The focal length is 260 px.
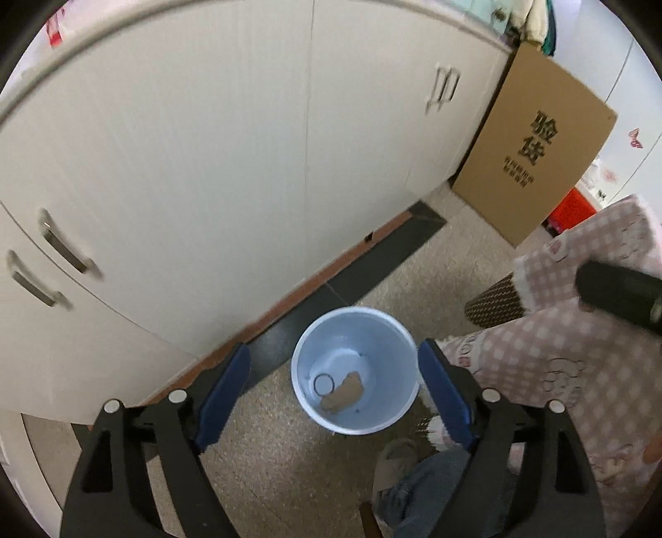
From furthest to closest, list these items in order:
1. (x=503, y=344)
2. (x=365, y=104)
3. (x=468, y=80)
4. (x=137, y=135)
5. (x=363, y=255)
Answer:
(x=363, y=255)
(x=468, y=80)
(x=365, y=104)
(x=503, y=344)
(x=137, y=135)

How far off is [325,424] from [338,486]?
354 mm

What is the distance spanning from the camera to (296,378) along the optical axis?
1.399 feet

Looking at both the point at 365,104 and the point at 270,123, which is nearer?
the point at 270,123

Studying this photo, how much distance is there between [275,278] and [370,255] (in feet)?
1.313

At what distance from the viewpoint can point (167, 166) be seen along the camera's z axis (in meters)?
0.214

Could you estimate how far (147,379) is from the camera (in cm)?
46.3

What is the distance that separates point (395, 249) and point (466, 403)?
874 mm

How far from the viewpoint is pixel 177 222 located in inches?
11.04

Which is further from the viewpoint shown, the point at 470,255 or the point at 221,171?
the point at 470,255

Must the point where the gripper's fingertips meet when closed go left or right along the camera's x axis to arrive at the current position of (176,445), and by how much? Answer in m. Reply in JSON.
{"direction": "left", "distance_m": 0.042}

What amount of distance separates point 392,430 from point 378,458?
0.095 m

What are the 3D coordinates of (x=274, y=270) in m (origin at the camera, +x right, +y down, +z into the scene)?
(-0.133, -0.014, 0.569)

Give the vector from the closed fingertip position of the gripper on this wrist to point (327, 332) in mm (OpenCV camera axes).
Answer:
(-12, 93, 438)

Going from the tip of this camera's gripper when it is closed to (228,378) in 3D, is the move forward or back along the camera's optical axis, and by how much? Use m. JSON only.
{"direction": "back", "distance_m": 0.043}

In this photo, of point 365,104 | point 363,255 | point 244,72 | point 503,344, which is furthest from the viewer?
point 363,255

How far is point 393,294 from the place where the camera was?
823 mm

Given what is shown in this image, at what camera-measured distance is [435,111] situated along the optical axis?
51.0cm

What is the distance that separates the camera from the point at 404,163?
62.4 cm

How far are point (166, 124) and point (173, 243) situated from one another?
0.169 m

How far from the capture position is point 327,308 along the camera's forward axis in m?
0.784

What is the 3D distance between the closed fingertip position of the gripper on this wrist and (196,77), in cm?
26.1

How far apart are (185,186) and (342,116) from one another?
257 mm

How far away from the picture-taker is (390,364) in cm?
57.2

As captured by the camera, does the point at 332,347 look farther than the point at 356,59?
Yes

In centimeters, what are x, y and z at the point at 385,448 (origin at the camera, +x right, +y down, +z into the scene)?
(14.7, 48.4, 58.7)

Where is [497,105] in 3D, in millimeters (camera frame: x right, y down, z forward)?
(640, -666, 668)
